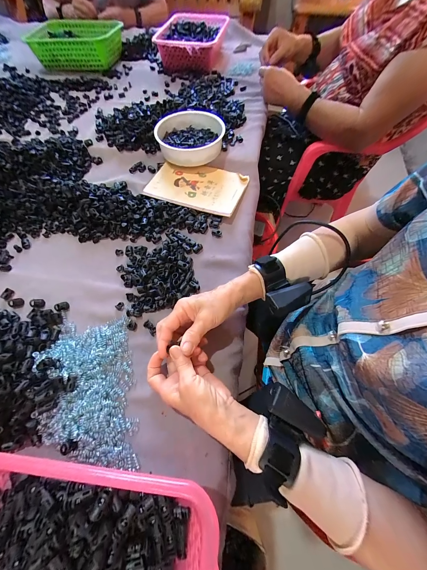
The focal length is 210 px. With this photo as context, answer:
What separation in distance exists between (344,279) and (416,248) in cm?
11.3

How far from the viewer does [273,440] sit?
0.225 metres

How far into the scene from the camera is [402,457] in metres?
0.218

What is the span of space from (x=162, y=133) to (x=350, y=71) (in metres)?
0.505

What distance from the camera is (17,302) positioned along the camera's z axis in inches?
14.01

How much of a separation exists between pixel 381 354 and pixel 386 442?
0.350 ft

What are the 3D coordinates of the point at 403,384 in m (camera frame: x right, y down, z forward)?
(0.154, 0.082, 0.176)

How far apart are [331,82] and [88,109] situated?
0.719 m

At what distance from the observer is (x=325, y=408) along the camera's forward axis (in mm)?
277

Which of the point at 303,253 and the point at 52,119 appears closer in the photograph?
the point at 303,253

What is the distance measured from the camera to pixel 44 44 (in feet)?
2.327

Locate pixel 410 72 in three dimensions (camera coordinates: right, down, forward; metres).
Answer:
(0.410, -0.442, 0.479)

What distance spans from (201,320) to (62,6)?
1.469 m

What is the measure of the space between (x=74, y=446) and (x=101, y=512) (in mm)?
91

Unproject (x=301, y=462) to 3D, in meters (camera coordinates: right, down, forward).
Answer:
(0.089, 0.182, 0.215)

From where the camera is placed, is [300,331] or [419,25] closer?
[300,331]

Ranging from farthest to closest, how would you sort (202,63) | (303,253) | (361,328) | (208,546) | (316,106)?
(202,63) → (316,106) → (303,253) → (361,328) → (208,546)

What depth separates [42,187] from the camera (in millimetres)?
451

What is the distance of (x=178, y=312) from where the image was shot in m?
0.288

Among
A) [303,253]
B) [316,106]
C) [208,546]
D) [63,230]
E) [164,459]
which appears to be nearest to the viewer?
[208,546]

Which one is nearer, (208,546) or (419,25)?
(208,546)

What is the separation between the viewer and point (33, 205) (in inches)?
17.59

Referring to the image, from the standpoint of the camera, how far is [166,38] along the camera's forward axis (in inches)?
29.05
